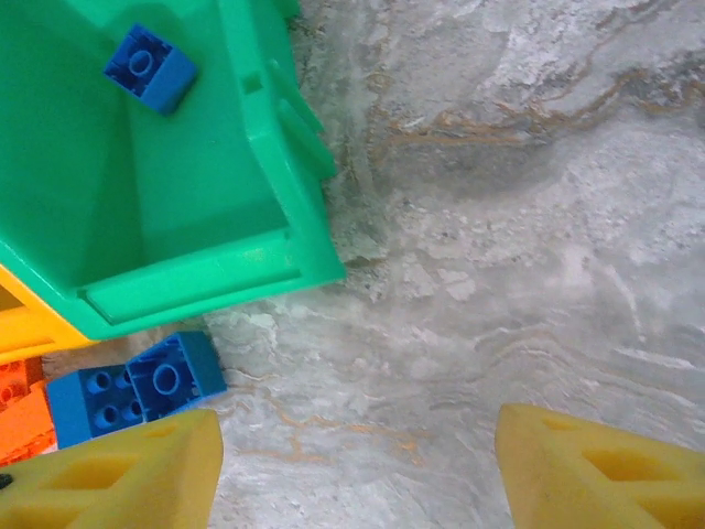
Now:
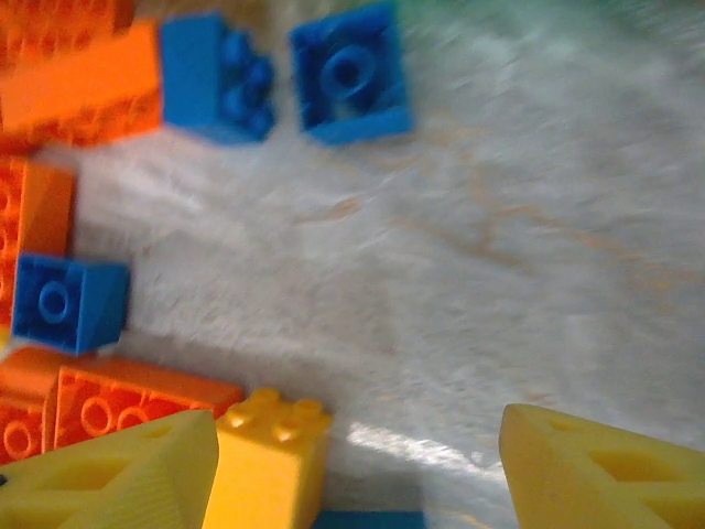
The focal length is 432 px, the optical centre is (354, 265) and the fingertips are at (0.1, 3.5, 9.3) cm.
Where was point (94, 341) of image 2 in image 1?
out of view
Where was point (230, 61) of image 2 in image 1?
[95, 392]
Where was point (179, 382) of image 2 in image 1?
out of view
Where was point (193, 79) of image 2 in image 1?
[71, 415]
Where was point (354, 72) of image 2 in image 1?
[173, 377]
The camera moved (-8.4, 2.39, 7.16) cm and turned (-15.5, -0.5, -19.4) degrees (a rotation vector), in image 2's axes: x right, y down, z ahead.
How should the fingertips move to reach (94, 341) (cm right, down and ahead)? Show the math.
Match in image 1: out of view, so can't triangulate
Depth by eye ≈ 15.7 cm
Right of the camera ≈ -9.6 cm
Down from the camera ≈ 2.8 cm
From the fingertips = (right, down, depth) - fingertips = (-9.6, 2.8, 15.7) - (0.1, 3.5, 9.3) = (-9.7, -0.7, 6.4) cm
Between the fingers? no
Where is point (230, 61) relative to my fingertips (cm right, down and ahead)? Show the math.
Match in image 1: (95, 392)
Lens distortion: small
Corrected for the turn = (95, 392) rotated by (15.5, 0.5, 19.4) degrees = (96, 184)
Shift in x = 96 - 230 = -134 px
Pixels from centre = 96 - 354 = -258 px
Depth = (focal length × move right - pixels from centre × move ahead) / shift = (432 × (-8.4) - (-258) × 7.16) / (-134) = (-3628.8 - (-1847.28)) / (-134) = -1781.52 / (-134) = 13.3 cm
Right of the camera = (x - centre x) × depth / focal length = (230 - 354) × 13.3 / 432 = -3.8 cm
Down from the camera = (y - centre y) × depth / focal length = (61 - 265) × 13.3 / 432 = -6.3 cm
From the fingertips = (right, down, depth) - fingertips = (-3.8, -6.3, 13.3) - (0.1, 3.5, 9.3) = (-3.9, -9.8, 4.0) cm
Between the fingers? no
